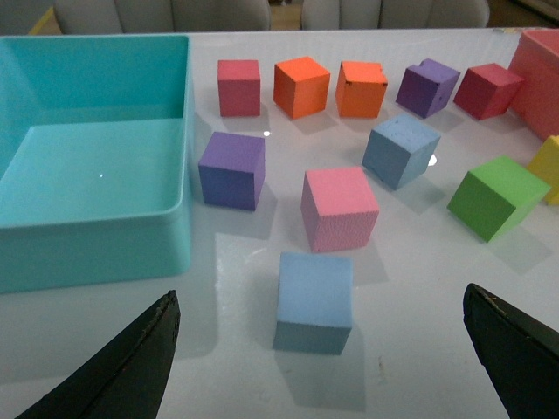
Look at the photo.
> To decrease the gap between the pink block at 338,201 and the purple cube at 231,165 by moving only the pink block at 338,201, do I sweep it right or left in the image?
left
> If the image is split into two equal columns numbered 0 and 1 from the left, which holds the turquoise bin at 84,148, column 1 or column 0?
column 0
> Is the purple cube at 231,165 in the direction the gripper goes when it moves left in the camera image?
yes
